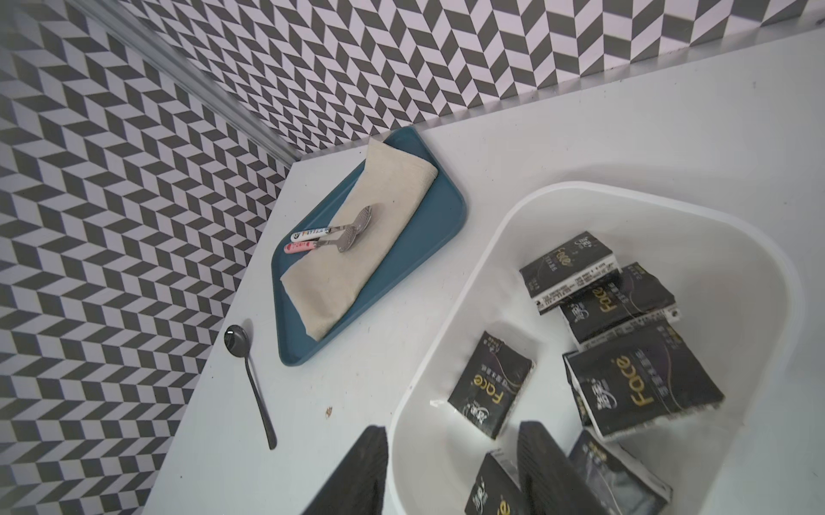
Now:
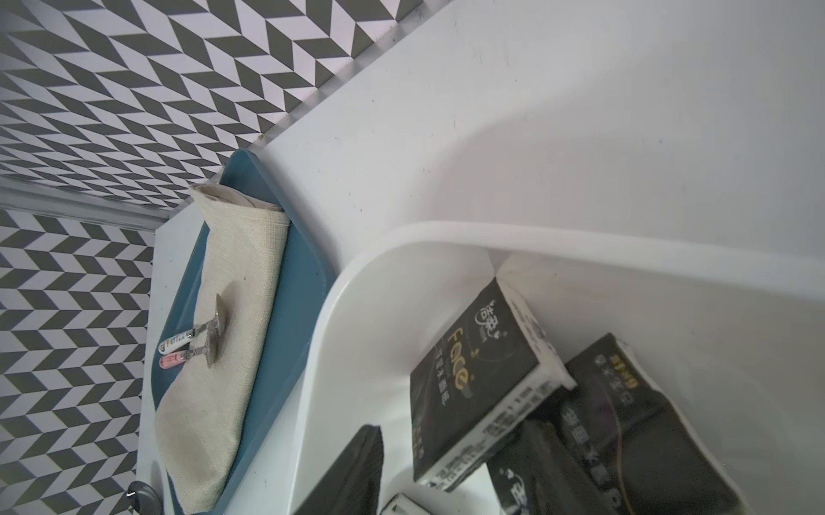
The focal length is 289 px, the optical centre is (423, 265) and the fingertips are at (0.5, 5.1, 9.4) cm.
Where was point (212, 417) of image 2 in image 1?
[333, 283]
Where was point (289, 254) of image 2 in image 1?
[430, 193]
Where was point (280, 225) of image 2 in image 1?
[433, 174]
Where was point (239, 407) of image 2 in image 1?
[365, 277]
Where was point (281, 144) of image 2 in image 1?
[436, 132]
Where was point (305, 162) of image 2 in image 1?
[454, 146]
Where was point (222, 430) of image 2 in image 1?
[345, 290]
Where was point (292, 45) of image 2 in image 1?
[470, 81]
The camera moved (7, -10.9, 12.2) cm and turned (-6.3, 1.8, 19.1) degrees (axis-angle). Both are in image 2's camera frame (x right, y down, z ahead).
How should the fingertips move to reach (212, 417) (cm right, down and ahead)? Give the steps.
In image 1: (333, 283)
Lens distortion: small
Without the rotation = (333, 283) rotated by (6.3, -1.8, -19.1) degrees = (329, 282)
Shift in y = 282 - 417 = -135 px
Pixels from centre = 282 - 265 = 17 px
Depth = (focal length · move down - pixels from centre · move ahead) / shift = (289 · (-10.9) - 17 · 12.2) / (-135) = (-3150.1 - 207.4) / (-135) = -3357.5 / (-135) = 24.9 cm
Right of the camera ≈ -18.3 cm
Down from the camera ≈ 12.3 cm
From the fingertips = (right, down, depth) - fingertips = (-18.3, 12.3, 24.9) - (0.5, 5.1, 9.4) = (-18.8, 7.2, 15.5) cm
If I closed now, would that point be between the fingertips? no
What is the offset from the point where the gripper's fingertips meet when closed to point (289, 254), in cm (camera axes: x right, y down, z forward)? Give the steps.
In image 1: (430, 193)
Lens distortion: small
Without the rotation = (430, 193) rotated by (6.3, -1.8, -19.1) degrees = (391, 162)
Shift in x = 391 - 289 = 102 px
Pixels from centre = 391 - 423 = -32 px
Depth = (focal length · move right - pixels from centre · move ahead) / shift = (289 · 7 - (-32) · 12.2) / 102 = (2023 - (-390.4)) / 102 = 2413.4 / 102 = 23.7 cm
Right of the camera = (x - centre x) · depth / focal length = (289 - 423) · 23.7 / 289 = -11.0 cm
Down from the camera = (y - centre y) · depth / focal length = (254 - 265) · 23.7 / 289 = -0.9 cm
From the fingertips = (right, down, depth) - fingertips = (-11.0, -0.9, 23.7) - (0.5, 5.1, 9.4) = (-11.5, -6.0, 14.3) cm
If I closed now, would that point be between the fingertips? no
